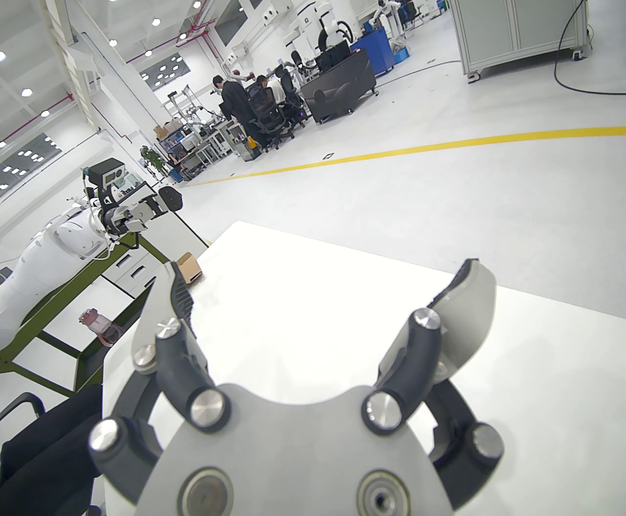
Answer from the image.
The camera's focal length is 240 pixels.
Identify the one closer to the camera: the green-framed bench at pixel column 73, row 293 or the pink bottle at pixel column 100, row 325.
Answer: The green-framed bench
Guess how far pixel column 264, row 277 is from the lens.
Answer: Roughly 52 cm
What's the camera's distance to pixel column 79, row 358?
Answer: Roughly 88 cm
